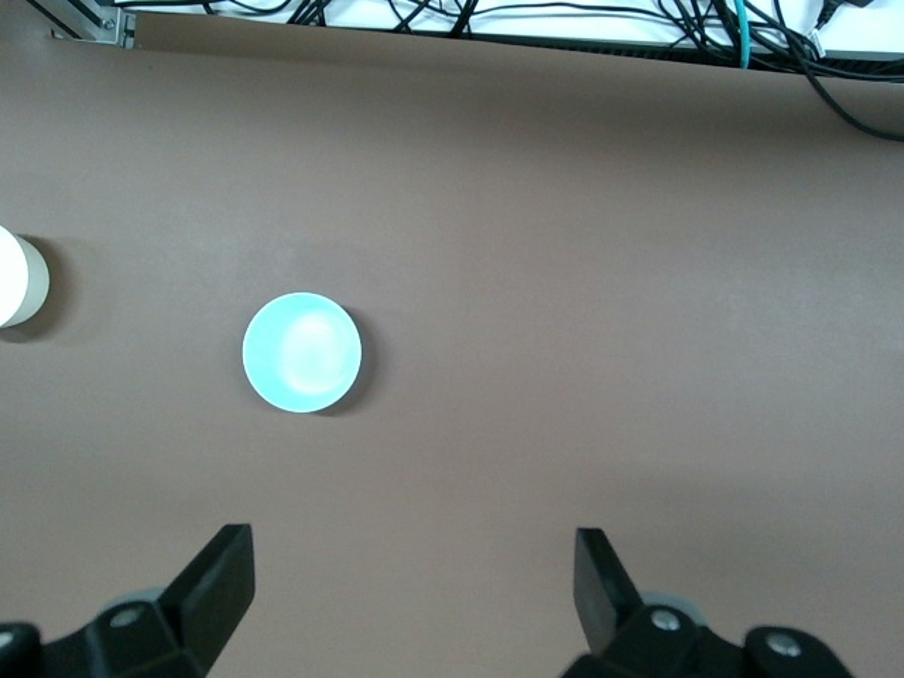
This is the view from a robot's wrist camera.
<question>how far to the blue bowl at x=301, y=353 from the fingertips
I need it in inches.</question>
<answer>Around 17.6 in</answer>
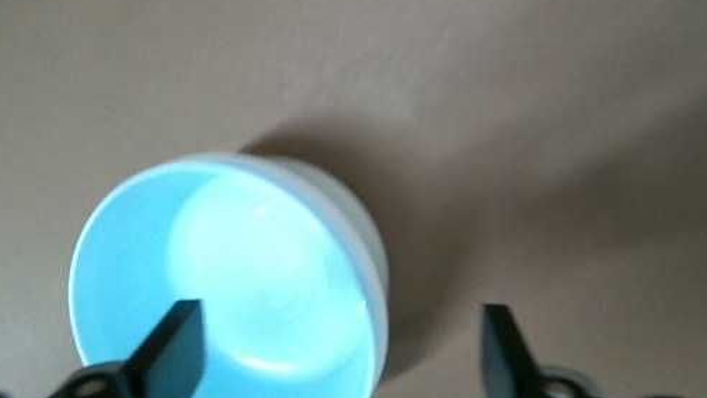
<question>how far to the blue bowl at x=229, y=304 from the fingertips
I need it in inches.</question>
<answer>Around 3.6 in</answer>
